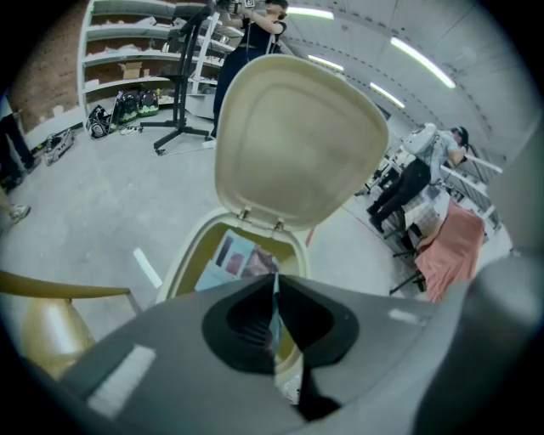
**Question:** Range to the spot at pixel x=202, y=100? Tell me briefly.
**Answer:** 147.2 centimetres or so.

**Question:** How far is the spot at pixel x=248, y=217 from where the picture was taken? Tell me briefly.
**Answer:** 24.2 centimetres, roughly.

**Question:** depth check: the spot at pixel x=182, y=138 vs the spot at pixel x=303, y=223, which is farther
Answer in a sentence.
**Answer:** The spot at pixel x=182, y=138 is further away.

**Question:** What distance is the spot at pixel x=161, y=198 from the camera at? Answer in a sentence.
**Answer:** The spot at pixel x=161, y=198 sits about 59.5 centimetres away.

